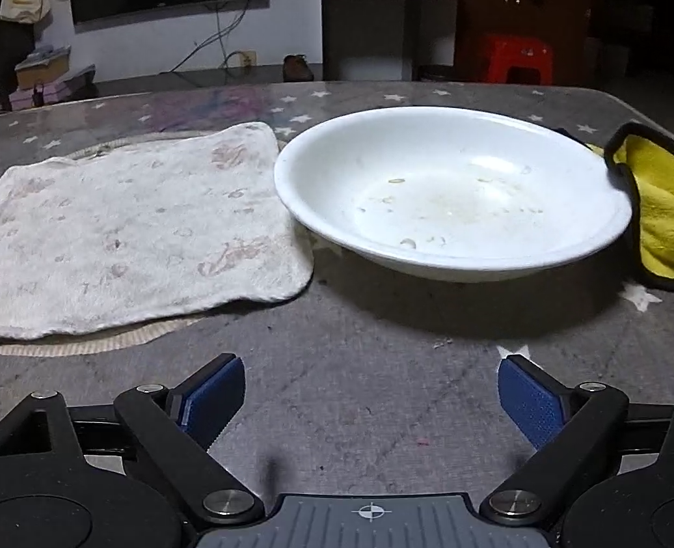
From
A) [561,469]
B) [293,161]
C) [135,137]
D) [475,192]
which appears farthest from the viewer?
[135,137]

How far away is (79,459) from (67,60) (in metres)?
2.709

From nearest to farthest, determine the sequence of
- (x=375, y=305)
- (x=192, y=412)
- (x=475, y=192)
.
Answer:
(x=192, y=412) → (x=375, y=305) → (x=475, y=192)

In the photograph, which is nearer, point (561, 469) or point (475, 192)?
point (561, 469)

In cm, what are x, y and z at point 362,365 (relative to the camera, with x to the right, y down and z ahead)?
(1.2, 4.2, 22.2)

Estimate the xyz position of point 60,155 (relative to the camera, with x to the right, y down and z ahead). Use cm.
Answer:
(-30.1, -12.3, 45.4)

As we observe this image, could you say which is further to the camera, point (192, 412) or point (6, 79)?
point (6, 79)

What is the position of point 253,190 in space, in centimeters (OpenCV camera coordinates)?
(-6.5, -6.4, 36.7)

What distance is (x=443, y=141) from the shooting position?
378 millimetres

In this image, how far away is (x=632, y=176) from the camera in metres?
0.249

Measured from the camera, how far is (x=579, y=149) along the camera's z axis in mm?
317

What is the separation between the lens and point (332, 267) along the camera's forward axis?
284 mm

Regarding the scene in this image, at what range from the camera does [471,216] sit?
0.315m

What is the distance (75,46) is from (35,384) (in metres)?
2.609

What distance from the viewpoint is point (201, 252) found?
0.302 meters

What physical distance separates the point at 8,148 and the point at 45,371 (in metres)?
0.429

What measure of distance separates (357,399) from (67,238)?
0.250 m

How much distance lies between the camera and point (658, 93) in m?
3.135

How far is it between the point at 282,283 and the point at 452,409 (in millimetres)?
117

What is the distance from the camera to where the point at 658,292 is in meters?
0.251

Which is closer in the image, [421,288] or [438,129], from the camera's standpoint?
[421,288]

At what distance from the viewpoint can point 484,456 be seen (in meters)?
0.179

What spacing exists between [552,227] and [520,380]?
0.692 feet
